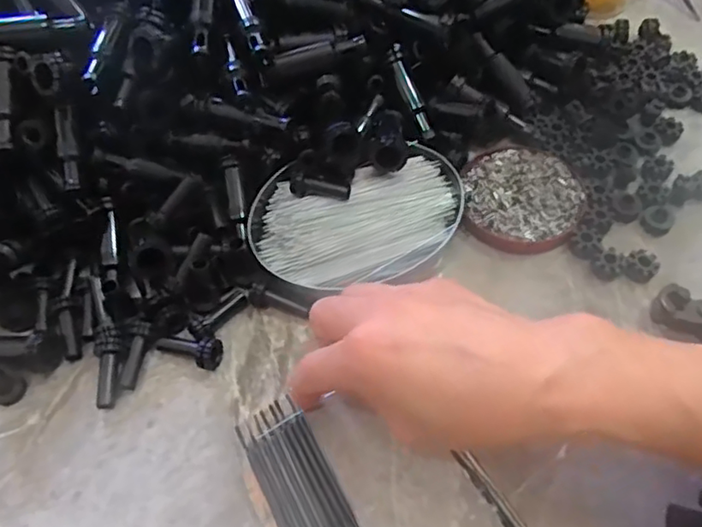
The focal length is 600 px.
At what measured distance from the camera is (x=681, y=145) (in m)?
0.424

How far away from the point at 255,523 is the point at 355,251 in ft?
0.526

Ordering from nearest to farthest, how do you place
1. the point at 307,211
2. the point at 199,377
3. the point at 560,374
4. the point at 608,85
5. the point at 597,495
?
the point at 560,374, the point at 597,495, the point at 199,377, the point at 307,211, the point at 608,85

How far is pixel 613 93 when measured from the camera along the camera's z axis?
423mm

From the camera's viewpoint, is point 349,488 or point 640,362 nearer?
point 640,362

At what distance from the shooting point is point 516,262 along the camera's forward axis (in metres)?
0.377

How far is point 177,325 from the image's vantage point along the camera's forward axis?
1.156 ft

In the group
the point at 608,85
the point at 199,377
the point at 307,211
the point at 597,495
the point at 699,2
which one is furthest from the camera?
the point at 699,2

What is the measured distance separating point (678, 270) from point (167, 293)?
0.312 meters

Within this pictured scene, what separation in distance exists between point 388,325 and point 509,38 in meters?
0.273

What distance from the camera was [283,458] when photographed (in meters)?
0.314

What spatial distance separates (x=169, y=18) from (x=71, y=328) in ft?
0.651

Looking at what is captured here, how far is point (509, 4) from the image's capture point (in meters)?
0.417

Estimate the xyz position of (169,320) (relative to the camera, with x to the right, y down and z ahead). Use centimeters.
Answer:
(-10.6, 3.3, 34.8)

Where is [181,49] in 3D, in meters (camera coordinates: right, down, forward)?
(-0.102, -0.129, 0.359)

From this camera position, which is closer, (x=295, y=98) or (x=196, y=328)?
(x=196, y=328)

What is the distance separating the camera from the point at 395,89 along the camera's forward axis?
40.6cm

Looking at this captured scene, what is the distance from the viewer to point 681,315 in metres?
0.341

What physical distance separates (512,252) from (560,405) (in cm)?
15.9

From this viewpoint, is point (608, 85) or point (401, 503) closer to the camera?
point (401, 503)

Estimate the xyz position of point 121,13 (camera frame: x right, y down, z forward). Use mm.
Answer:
(-145, -158, 376)

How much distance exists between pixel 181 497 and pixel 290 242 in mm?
156

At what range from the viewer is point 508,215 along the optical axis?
0.383m
